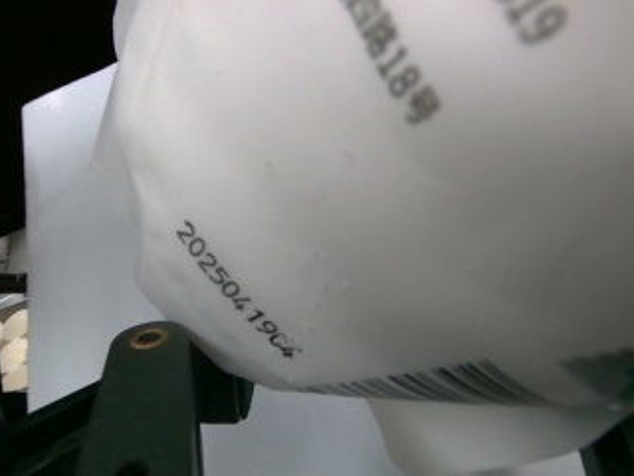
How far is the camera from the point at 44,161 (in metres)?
0.256

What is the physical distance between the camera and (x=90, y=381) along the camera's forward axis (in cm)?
15.7

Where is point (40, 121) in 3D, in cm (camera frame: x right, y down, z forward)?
(-18.1, -7.6, 28.7)

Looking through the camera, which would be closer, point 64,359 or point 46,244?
point 64,359

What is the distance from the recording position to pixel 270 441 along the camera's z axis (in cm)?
12.8

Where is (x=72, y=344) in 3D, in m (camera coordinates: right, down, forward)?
(-0.095, 0.041, 0.170)

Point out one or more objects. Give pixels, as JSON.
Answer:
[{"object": "pouch", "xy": [430, 179]}]

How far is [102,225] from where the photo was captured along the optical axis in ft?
0.685

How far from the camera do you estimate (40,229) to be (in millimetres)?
218

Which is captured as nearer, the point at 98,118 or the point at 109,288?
the point at 109,288

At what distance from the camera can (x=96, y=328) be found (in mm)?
171

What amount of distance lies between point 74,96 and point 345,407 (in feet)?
0.934

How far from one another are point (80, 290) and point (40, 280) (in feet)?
0.083

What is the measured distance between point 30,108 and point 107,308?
0.209m

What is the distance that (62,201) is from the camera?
228 millimetres

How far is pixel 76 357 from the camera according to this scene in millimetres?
165

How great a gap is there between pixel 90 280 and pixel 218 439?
0.321ft
